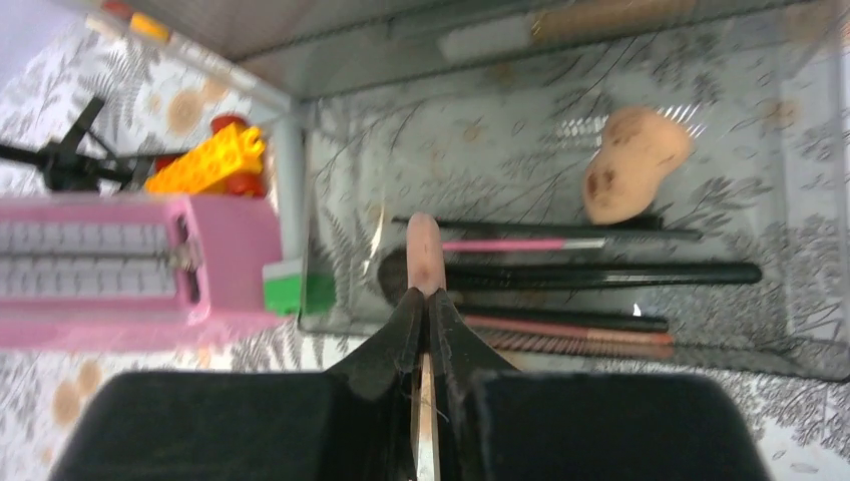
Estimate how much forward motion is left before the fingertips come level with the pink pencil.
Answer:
Approx. 3 in.
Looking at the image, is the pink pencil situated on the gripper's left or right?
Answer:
Right.
